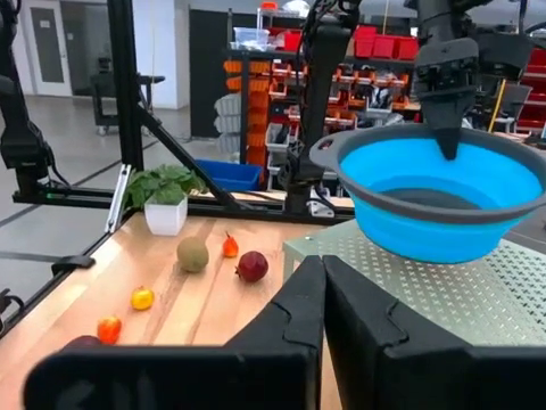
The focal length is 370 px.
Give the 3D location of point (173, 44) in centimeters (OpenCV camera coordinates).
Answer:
(-136.7, -220.2, 509.1)

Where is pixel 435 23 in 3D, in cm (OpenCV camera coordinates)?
(18.2, -20.4, 40.5)

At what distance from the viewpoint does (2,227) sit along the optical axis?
8.364 ft

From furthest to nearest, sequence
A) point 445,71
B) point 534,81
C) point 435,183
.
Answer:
1. point 534,81
2. point 435,183
3. point 445,71

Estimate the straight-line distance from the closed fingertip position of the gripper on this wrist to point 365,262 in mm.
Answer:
274

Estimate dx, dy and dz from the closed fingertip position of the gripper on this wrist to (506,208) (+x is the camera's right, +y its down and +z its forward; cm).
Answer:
(16.3, -1.6, 16.1)

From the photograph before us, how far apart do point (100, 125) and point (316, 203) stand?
196.01 inches

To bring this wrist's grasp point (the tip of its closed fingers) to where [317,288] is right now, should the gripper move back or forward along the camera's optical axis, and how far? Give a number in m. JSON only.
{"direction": "back", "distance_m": 0.029}

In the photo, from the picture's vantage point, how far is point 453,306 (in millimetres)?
306

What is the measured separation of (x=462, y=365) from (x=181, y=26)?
18.753 ft

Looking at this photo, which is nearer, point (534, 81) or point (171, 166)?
point (171, 166)

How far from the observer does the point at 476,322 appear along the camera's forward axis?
28.9 cm

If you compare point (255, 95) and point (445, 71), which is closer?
point (445, 71)

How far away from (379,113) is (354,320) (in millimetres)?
2381

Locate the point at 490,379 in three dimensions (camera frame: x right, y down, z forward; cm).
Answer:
(2.1, 1.7, 3.4)

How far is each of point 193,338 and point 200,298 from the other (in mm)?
86

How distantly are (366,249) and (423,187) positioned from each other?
11.1cm

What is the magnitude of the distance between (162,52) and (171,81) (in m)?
0.388

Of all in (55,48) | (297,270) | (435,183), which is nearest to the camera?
(297,270)

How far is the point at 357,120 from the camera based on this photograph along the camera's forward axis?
7.683ft

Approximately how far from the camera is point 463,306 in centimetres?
30.7

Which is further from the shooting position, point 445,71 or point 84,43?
point 84,43

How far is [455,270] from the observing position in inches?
14.24

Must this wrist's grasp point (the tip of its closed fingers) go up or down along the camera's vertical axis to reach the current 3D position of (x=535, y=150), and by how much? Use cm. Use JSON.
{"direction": "up", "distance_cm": 7.2}

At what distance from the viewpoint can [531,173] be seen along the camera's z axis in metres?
0.343

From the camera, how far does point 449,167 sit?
0.417 meters

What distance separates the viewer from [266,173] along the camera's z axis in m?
2.814
